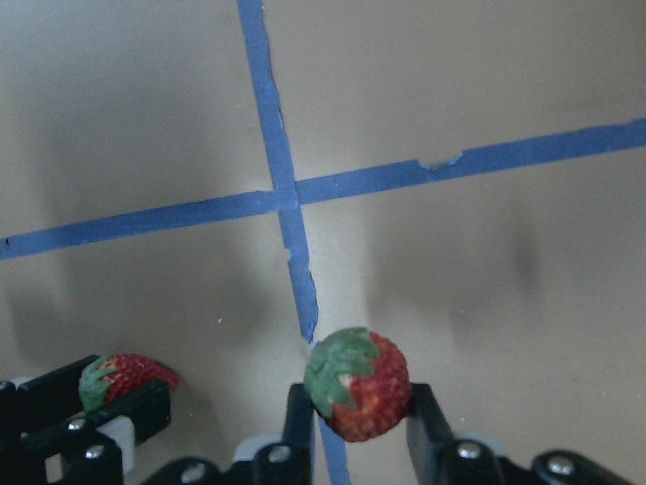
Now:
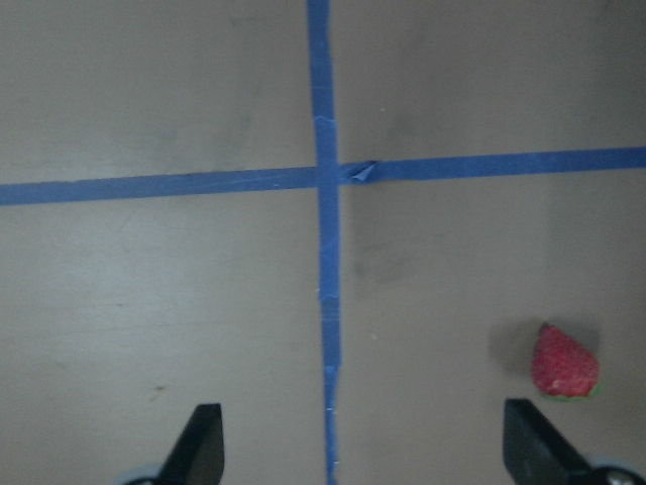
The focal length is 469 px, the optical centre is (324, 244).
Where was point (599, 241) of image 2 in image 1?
out of view
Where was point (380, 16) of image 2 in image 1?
out of view
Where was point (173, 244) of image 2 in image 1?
out of view
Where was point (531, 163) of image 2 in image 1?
out of view
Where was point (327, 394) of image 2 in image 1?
out of view
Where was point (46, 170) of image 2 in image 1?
[585, 111]
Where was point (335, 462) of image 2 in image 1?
out of view
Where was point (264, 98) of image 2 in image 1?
out of view
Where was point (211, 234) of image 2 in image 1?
out of view
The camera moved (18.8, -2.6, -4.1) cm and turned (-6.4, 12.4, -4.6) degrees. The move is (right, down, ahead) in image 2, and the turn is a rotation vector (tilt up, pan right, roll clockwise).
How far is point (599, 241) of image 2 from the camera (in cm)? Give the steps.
In image 1: out of view, so can't triangulate
Estimated depth ≈ 23.1 cm
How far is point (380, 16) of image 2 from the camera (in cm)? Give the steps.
In image 1: out of view, so can't triangulate
Estimated depth ≈ 20.1 cm
